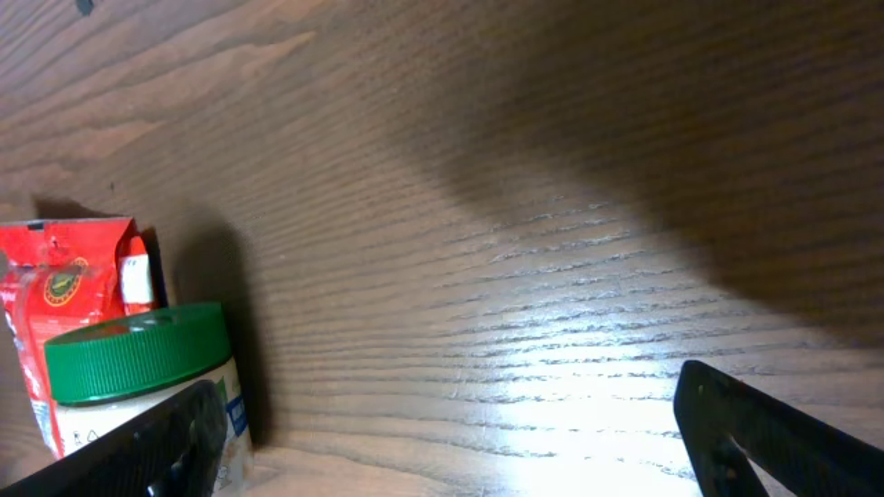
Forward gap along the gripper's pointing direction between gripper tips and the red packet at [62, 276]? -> ~13.4 cm.
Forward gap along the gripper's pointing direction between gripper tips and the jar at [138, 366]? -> ~6.2 cm.
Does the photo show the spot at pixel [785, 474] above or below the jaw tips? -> Below.
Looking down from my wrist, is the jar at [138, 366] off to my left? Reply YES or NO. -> YES.
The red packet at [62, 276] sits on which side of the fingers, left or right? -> Left.
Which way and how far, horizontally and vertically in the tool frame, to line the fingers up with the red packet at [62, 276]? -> Left by 20.0 cm, then down by 4.1 cm.
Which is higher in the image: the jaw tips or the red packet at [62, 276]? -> The red packet at [62, 276].
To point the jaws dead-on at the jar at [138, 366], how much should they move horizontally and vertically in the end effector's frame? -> Left by 11.4 cm, then down by 4.0 cm.
